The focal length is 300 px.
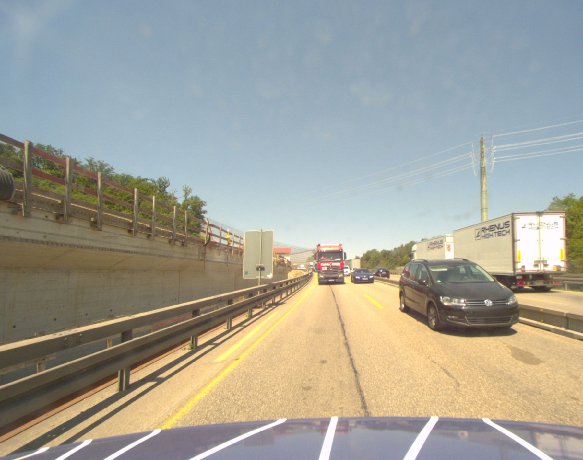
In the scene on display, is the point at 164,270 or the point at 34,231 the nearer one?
the point at 34,231

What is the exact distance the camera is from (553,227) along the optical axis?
1161 centimetres

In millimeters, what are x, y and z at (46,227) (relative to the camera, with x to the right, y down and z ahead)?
(-5883, 27, 8343)

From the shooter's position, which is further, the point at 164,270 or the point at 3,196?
the point at 164,270

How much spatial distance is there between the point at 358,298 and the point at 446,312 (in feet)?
29.3

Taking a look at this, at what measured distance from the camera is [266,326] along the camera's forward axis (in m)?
8.61

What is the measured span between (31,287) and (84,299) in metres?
1.83

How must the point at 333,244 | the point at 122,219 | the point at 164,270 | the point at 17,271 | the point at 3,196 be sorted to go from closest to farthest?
the point at 3,196 → the point at 17,271 → the point at 122,219 → the point at 164,270 → the point at 333,244

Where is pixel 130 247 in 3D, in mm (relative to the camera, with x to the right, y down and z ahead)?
(-5491, 691, 11361)

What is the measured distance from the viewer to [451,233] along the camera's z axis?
20389mm

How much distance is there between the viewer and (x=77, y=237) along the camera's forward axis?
9.22 m

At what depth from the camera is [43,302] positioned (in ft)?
30.3

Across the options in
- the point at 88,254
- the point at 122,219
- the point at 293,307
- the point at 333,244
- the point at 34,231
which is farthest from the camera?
the point at 333,244

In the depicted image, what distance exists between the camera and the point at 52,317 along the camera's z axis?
31.0 ft

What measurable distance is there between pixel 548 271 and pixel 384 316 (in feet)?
28.8

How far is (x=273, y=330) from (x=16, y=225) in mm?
6208

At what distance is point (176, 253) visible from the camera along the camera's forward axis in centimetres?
1445

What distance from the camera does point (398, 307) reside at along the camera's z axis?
9.73 m

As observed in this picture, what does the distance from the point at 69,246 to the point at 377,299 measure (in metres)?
11.7

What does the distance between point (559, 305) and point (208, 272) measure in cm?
1903

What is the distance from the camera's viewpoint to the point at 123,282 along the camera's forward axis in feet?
41.0

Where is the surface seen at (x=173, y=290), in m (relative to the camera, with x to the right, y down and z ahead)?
(-5.88, 3.22, 16.08)

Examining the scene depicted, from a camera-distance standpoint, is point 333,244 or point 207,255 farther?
point 333,244
